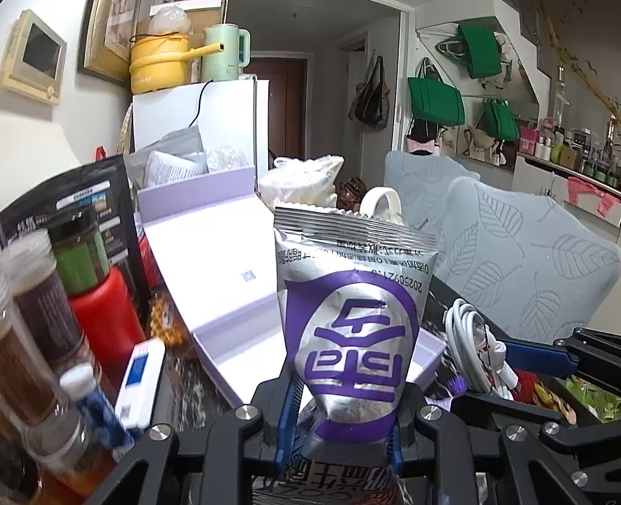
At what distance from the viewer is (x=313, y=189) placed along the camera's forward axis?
0.569 m

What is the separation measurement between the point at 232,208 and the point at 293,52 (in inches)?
147.57

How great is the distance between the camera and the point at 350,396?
0.070 m

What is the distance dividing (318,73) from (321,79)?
14.0 cm

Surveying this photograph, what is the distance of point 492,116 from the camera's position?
74.27 inches

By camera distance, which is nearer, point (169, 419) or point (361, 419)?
point (361, 419)

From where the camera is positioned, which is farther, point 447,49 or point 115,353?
point 447,49

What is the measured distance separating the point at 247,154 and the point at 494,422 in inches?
43.20

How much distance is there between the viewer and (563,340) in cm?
11.7

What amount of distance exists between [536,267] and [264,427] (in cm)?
59.9

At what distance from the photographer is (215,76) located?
886 mm

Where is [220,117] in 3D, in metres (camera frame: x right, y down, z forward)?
(-0.331, -0.492, 0.936)

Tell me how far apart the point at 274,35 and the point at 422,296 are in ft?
11.635

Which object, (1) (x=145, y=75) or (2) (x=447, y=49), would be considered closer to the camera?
(1) (x=145, y=75)

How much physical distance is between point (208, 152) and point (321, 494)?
83.9 cm

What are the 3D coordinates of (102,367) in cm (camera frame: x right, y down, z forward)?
(-23.6, 11.8, 24.3)

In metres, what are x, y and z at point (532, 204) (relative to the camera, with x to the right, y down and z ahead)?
(0.482, -0.120, 0.498)

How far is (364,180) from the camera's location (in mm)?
2614

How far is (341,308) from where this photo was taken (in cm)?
8.7

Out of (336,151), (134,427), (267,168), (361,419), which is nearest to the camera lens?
(361,419)

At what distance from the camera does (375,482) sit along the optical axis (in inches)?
2.61

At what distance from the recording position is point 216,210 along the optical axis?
486mm

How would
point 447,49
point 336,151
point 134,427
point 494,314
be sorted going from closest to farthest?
point 134,427, point 494,314, point 447,49, point 336,151
